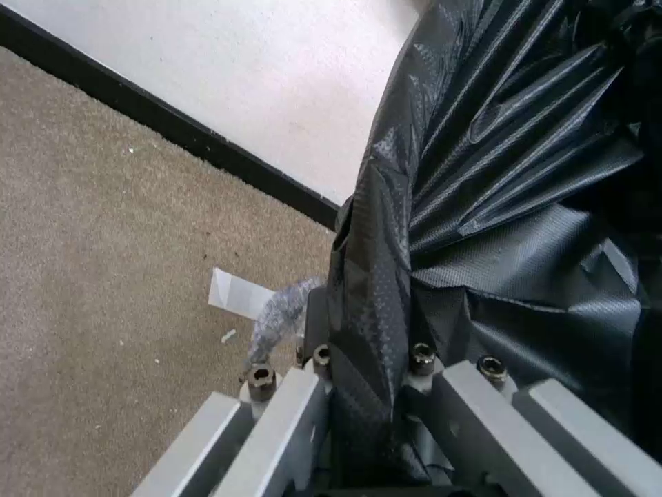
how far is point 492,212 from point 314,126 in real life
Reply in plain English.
Straight line: 45.7cm.
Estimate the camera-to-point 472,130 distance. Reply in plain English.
It's roughly 15.7cm from the lens.
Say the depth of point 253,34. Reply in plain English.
Depth: 47.9cm.
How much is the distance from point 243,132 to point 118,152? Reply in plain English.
The distance is about 19.9cm.
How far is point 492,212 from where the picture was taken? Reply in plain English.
Approximately 16.4cm.
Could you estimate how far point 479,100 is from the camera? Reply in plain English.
15.7cm, roughly.
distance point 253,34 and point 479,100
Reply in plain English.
My estimate is 41.1cm.
